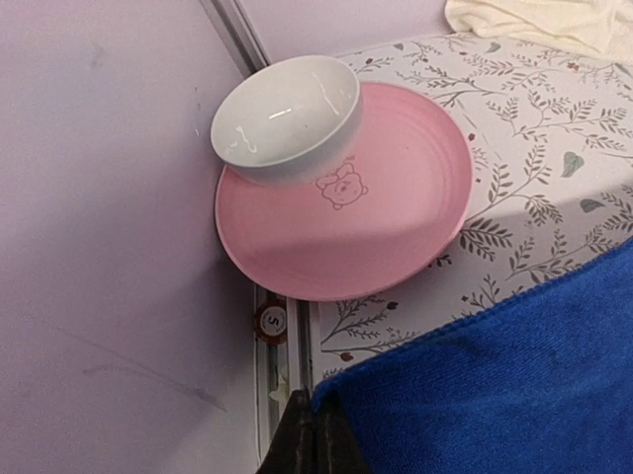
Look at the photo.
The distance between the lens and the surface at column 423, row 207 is 230 mm.
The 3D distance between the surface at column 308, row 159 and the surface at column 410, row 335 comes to 128 mm.
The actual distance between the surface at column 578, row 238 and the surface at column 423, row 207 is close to 119 mm.
